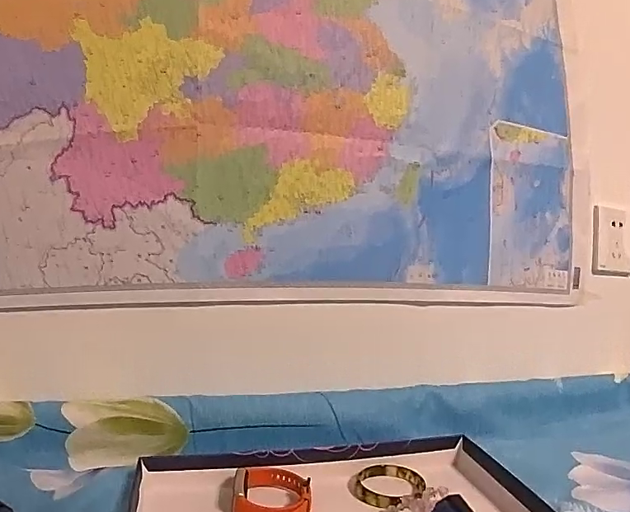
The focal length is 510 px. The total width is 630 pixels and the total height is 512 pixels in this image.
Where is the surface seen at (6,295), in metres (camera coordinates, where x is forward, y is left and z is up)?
(0.426, 0.296, -0.028)

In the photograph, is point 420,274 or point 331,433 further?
point 420,274

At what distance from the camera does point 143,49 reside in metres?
0.447

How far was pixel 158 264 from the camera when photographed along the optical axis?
1.525ft

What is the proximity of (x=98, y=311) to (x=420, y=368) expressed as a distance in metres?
0.343

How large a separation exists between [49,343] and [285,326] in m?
0.236

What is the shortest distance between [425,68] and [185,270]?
33.5 centimetres

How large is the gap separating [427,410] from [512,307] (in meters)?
0.163

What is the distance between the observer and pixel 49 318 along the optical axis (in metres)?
0.438

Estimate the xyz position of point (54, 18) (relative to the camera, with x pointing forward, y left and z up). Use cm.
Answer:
(42.3, 24.1, 25.3)

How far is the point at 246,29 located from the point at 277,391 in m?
0.367

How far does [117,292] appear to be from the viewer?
456 millimetres

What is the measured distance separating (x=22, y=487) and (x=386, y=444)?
318 mm

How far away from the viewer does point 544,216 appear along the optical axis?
577 millimetres

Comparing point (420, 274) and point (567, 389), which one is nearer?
point (420, 274)

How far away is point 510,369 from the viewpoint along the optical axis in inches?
22.65

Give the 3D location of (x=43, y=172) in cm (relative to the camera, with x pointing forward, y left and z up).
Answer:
(43.1, 25.2, 9.0)

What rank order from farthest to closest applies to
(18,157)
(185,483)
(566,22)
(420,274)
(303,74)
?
(566,22) > (420,274) > (303,74) > (18,157) > (185,483)

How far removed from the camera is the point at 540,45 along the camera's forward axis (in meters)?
0.567

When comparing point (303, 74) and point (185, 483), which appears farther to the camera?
point (303, 74)

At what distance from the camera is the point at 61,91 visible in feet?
1.413

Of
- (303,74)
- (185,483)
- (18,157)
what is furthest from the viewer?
(303,74)

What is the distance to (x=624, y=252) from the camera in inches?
24.21
